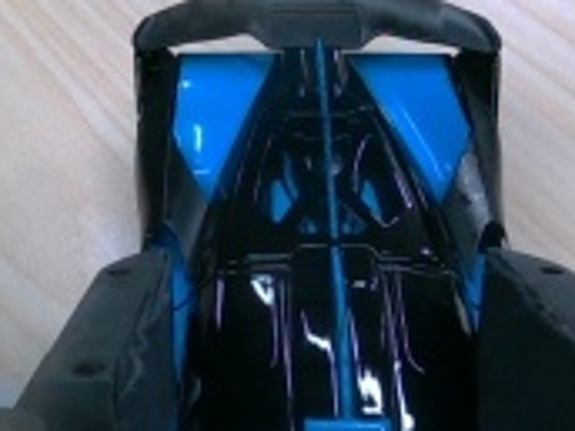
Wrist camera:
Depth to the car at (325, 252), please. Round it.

9 centimetres

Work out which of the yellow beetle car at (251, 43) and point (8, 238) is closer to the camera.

I don't see any yellow beetle car in this image.

